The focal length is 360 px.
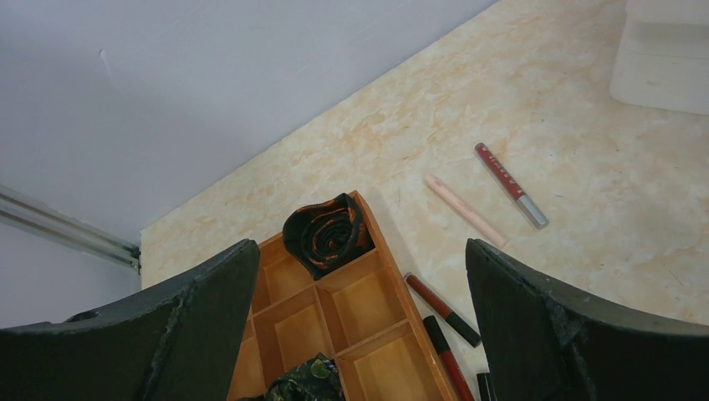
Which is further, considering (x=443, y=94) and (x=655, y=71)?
(x=443, y=94)

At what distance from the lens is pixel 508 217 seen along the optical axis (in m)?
0.41

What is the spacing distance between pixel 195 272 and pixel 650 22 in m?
0.44

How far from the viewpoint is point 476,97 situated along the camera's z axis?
1.676ft

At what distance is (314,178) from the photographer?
551mm

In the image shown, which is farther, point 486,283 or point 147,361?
point 486,283

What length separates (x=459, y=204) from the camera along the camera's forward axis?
1.412 ft

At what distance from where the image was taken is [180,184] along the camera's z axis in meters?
0.61

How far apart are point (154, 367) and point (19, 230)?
628mm

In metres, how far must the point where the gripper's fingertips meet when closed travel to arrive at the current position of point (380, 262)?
0.27

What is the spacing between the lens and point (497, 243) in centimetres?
39.6

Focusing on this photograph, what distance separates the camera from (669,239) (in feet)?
1.12

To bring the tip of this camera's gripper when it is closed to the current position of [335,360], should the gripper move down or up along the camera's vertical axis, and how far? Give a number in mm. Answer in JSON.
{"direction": "down", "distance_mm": 138}

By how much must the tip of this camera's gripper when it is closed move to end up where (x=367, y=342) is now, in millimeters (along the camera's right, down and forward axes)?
(7, 121, 207)

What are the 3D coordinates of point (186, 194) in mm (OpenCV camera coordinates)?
(-307, -11, 633)

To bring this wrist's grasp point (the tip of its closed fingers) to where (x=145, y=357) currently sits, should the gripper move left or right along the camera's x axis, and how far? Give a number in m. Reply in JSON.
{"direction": "left", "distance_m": 0.043}

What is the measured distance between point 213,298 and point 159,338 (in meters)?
0.03

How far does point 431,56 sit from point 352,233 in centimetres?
34.0

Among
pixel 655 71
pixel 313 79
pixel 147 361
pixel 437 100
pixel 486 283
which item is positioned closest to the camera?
pixel 147 361

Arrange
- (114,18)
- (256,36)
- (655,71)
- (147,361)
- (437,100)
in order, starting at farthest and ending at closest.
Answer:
(437,100), (256,36), (114,18), (655,71), (147,361)

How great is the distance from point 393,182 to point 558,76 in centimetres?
26.0

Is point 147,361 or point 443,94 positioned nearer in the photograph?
point 147,361

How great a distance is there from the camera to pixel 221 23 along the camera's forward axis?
0.47 m

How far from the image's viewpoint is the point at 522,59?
20.19 inches

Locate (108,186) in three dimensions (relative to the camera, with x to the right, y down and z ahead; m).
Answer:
(-0.397, -0.022, 0.564)

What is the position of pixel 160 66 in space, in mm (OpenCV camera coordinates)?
(-264, -177, 472)

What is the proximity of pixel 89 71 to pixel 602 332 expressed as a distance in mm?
569
